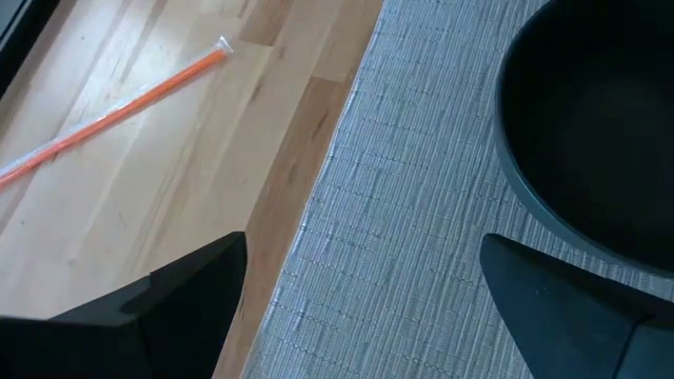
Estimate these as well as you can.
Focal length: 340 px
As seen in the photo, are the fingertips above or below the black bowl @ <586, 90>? The fingertips appear below the black bowl @ <586, 90> in the photo.
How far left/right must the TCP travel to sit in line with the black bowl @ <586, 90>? It's 0.139 m right.
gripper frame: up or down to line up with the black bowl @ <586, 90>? It's up in the gripper's frame.
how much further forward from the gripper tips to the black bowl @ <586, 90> Approximately 0.117 m.
